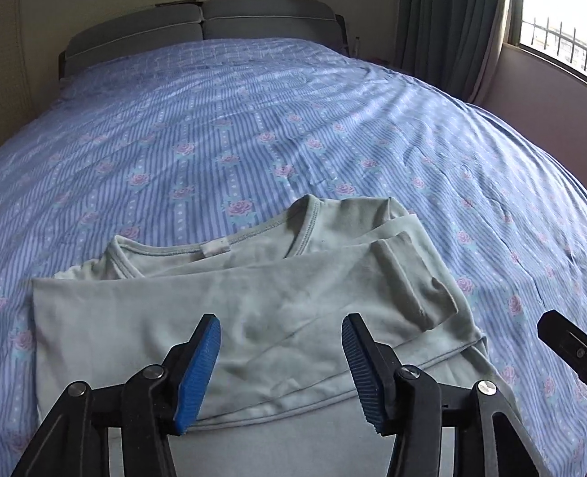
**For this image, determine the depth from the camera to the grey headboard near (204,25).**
about 48.2 inches

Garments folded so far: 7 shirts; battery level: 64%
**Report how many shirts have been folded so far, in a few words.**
7 shirts

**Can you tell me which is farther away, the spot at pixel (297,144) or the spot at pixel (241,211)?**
the spot at pixel (297,144)

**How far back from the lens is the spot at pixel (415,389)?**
about 2.5 inches

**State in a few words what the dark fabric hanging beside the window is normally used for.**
Blocking light and giving privacy

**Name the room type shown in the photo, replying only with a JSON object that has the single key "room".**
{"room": "bedroom"}

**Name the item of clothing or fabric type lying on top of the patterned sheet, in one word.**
Shirt

